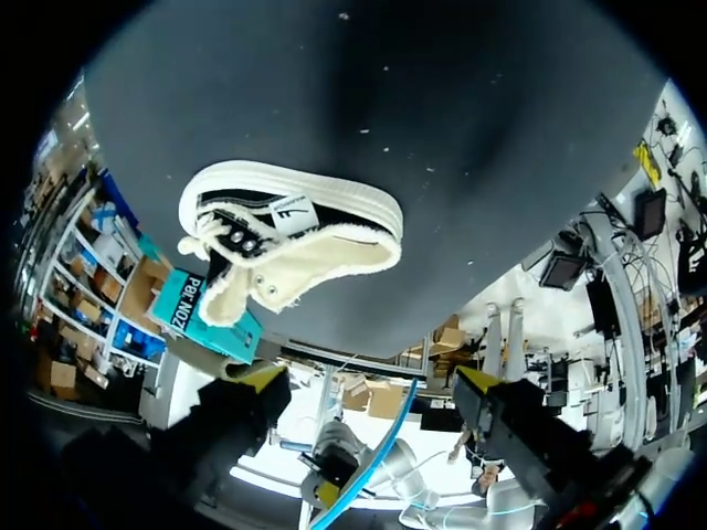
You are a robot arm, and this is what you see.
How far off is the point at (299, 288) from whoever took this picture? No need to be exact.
Roughly 23 centimeters from the viewpoint.
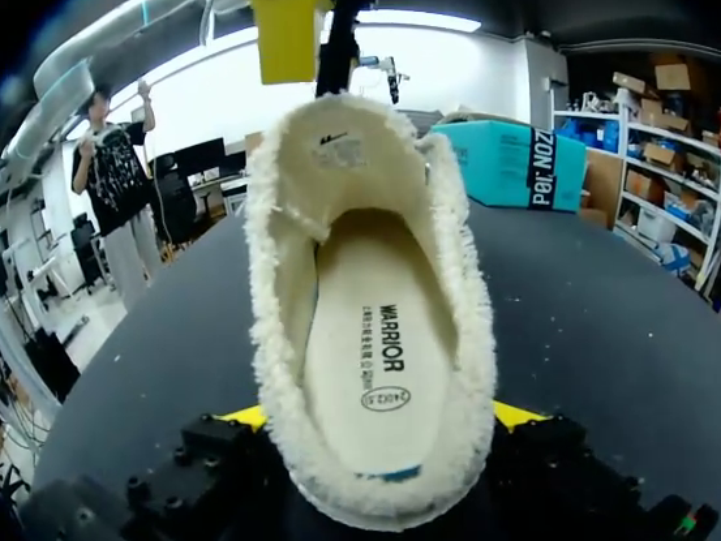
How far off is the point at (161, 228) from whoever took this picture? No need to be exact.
Roughly 200 centimeters from the viewpoint.
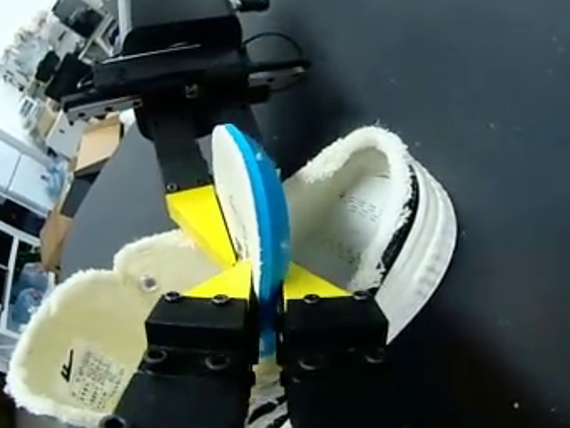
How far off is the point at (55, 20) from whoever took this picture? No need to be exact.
Roughly 326 centimeters from the viewpoint.
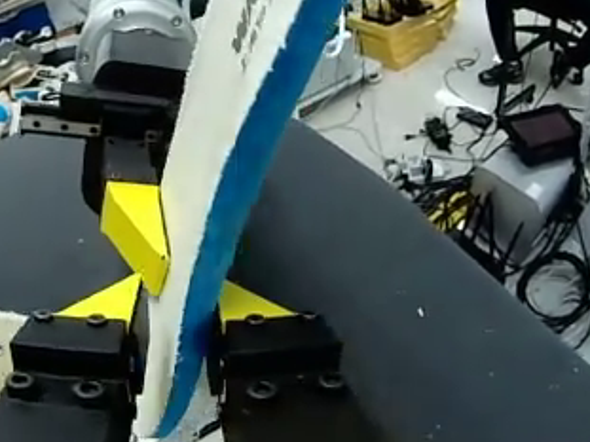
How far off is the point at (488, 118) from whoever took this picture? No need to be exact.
Roughly 162 centimeters from the viewpoint.
